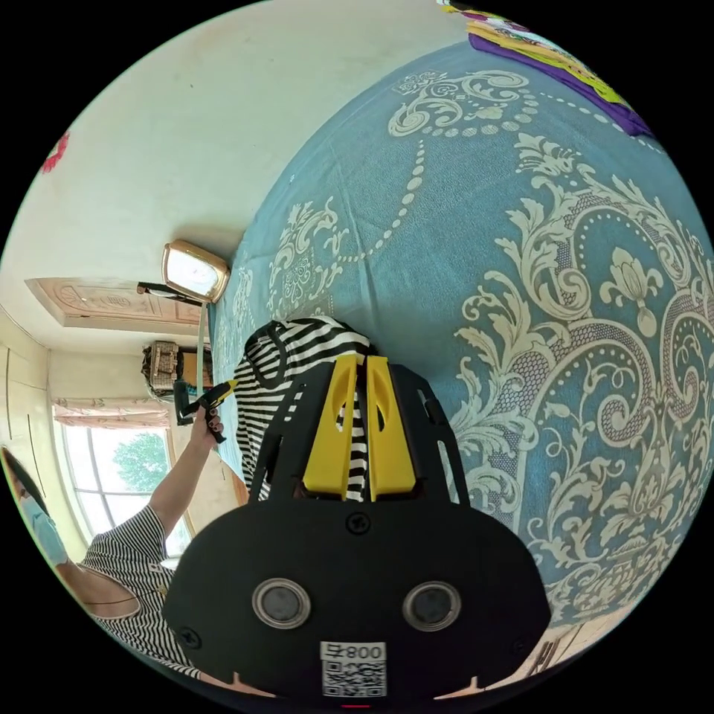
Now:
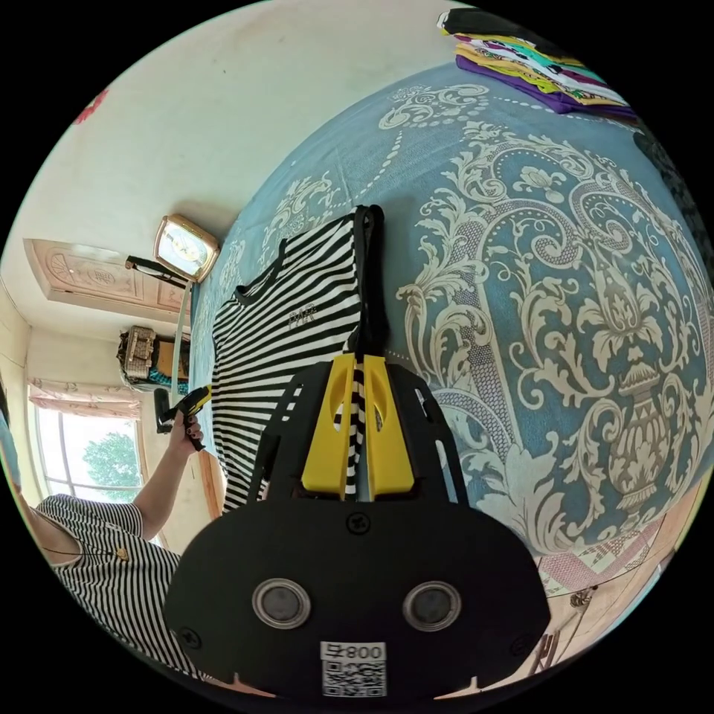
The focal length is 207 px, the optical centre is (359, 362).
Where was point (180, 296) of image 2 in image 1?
[198, 311]
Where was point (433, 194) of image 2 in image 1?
[483, 281]
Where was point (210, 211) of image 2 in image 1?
[214, 233]
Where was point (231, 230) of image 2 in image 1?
[238, 252]
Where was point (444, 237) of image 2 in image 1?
[493, 369]
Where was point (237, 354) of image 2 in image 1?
[258, 409]
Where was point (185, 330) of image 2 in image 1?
[206, 341]
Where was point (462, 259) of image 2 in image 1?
[511, 411]
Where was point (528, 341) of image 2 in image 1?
[549, 520]
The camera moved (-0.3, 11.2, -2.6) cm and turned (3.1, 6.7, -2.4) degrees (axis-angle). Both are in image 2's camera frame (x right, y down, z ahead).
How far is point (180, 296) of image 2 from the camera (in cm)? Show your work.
Same point in image 1: (198, 311)
Lens distortion: too large to triangulate
Estimated depth: about 111.3 cm
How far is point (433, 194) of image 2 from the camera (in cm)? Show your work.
Same point in image 1: (483, 281)
Lens distortion: too large to triangulate
Estimated depth: about 14.7 cm
